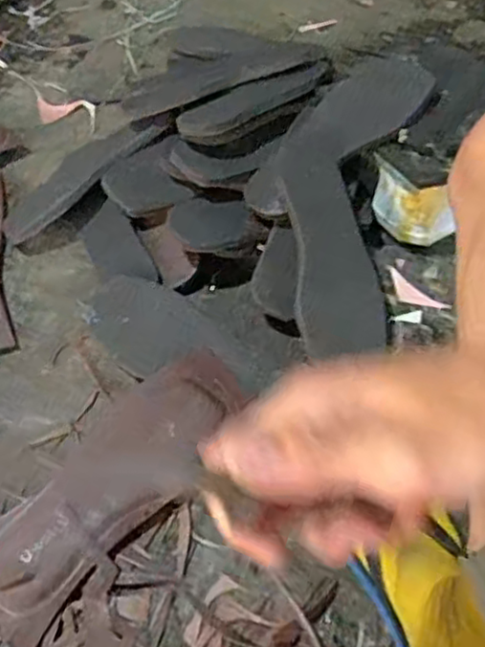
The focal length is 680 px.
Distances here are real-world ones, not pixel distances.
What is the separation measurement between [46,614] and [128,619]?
6.8 centimetres

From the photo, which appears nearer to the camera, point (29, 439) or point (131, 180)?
point (29, 439)

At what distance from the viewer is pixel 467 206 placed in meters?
0.501

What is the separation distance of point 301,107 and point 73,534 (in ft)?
1.742

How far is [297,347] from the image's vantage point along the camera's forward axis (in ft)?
2.518

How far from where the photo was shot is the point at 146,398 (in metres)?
0.699

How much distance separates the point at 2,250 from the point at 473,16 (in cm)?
94.9

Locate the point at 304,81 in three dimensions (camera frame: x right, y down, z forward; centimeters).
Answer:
(8.0, -30.4, 82.7)

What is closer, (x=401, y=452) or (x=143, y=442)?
(x=401, y=452)

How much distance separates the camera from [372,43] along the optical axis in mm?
1128

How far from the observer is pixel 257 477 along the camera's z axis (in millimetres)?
256

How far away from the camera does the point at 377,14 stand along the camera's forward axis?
118.2cm

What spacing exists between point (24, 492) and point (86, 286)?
0.230m

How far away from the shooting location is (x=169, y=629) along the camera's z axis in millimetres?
618

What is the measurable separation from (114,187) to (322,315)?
0.930ft

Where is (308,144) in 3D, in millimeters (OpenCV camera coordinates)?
(79, -215, 797)

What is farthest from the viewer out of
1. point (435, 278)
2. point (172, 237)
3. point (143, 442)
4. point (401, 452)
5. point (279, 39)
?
point (279, 39)

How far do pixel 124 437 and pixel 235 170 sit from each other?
317mm

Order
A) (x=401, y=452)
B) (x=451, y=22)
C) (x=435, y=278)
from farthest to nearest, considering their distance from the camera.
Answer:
(x=451, y=22), (x=435, y=278), (x=401, y=452)

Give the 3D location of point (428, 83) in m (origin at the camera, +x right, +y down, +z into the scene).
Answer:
(0.224, -0.289, 0.800)

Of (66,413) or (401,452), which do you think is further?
(66,413)

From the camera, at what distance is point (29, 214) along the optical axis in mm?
825

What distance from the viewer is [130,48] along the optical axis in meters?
1.061
